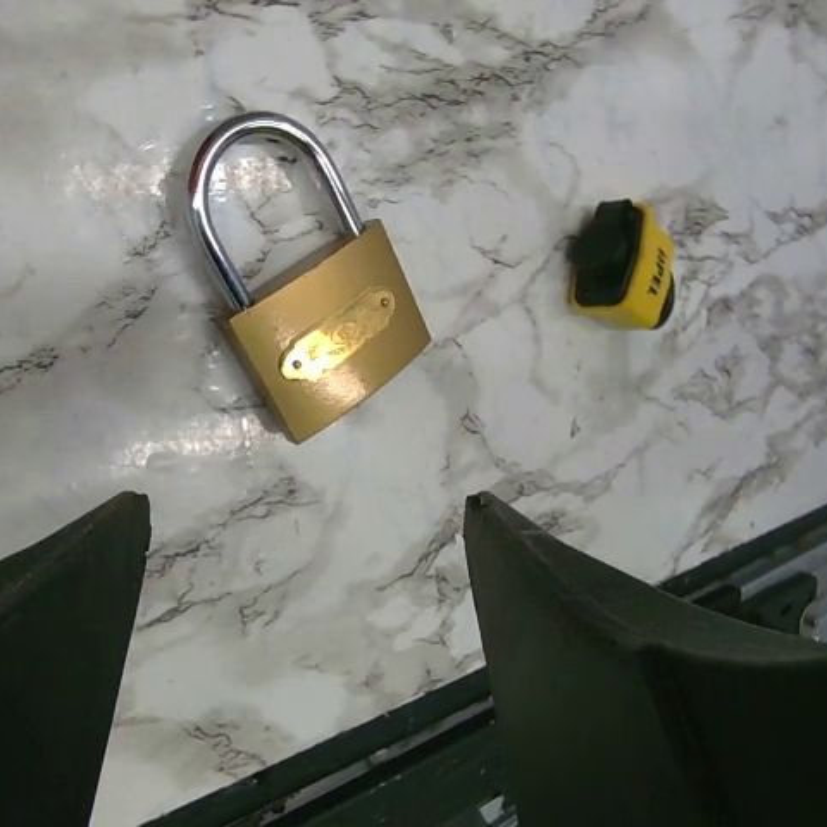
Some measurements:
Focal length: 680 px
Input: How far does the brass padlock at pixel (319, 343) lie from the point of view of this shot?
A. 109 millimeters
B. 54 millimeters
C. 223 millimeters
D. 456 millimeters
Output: C. 223 millimeters
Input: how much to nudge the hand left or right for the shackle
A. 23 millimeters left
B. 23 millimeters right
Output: A. 23 millimeters left
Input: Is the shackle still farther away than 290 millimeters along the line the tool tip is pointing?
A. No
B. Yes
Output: A. No
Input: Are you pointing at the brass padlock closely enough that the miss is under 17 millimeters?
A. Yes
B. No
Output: B. No
